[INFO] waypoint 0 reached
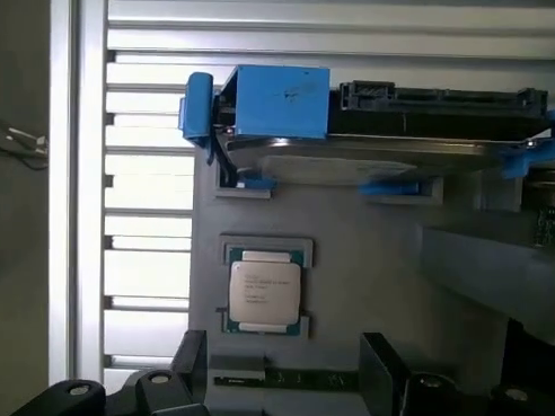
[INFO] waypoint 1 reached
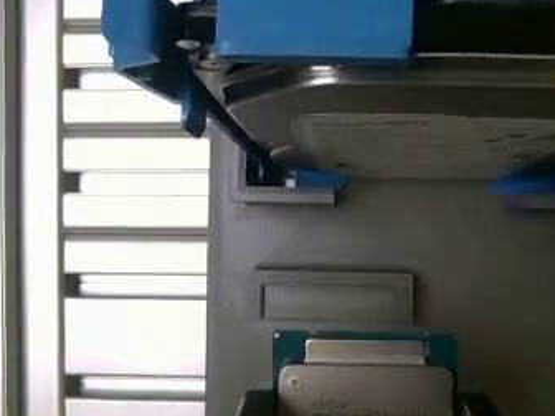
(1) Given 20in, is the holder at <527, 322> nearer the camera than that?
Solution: Yes.
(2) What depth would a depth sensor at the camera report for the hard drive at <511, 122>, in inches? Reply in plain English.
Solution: Relative to the camera, the hard drive at <511, 122> sits at a depth of 5in.
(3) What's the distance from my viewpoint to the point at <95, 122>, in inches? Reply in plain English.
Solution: In camera coordinates, the point at <95, 122> has a depth of 10in.
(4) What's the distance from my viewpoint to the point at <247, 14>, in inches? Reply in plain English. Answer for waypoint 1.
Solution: From the lens, the point at <247, 14> is about 3in away.
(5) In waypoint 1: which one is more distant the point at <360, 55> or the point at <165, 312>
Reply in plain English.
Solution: Comparing the point at <360, 55> with the point at <165, 312>, the object at greater depth is the point at <165, 312>.
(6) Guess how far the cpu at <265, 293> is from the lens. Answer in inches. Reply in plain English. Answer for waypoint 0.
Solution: The cpu at <265, 293> lies at roughly 10in from the camera.
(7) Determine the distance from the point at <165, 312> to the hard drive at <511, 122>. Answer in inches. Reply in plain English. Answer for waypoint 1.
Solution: The Euclidean distance from the point at <165, 312> to the hard drive at <511, 122> measures 7in.
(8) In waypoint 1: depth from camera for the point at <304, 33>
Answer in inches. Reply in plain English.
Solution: The distance from the camera to the point at <304, 33> comes out to 3in.
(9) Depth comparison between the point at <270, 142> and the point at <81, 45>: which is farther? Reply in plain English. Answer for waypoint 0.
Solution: Between the point at <270, 142> and the point at <81, 45>, the object deeper in the scene is the point at <81, 45>.
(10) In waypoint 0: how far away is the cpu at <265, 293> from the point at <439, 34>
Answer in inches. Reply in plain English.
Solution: As the crow flies, the point at <439, 34> to the cpu at <265, 293> is 8in.
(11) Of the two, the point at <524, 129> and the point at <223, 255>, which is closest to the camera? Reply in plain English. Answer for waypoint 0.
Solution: When the point at <524, 129> and the point at <223, 255> are compared by distance to the camera, the closer is the point at <524, 129>.
